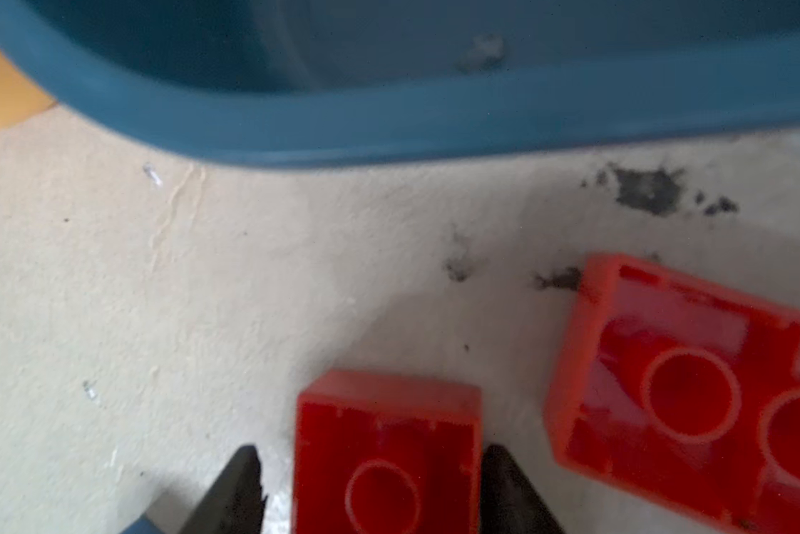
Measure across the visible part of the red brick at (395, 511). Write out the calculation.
True size ~ 3.3 cm
Endpoints: (293, 507), (478, 515)
Size in the image = sqrt((478 - 293)**2 + (515 - 507)**2) = 185 px
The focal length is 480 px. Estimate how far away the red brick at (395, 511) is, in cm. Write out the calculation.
Depth = focal length * true size / size in the image = 480 * 3.3 / 185 = 8.6 cm
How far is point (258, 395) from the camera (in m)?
0.112
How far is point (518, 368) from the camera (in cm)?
9.9
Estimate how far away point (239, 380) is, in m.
0.114
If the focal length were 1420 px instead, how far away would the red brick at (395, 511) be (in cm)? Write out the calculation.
Depth = focal length * true size / size in the image = 1420 * 3.3 / 185 = 25.3 cm
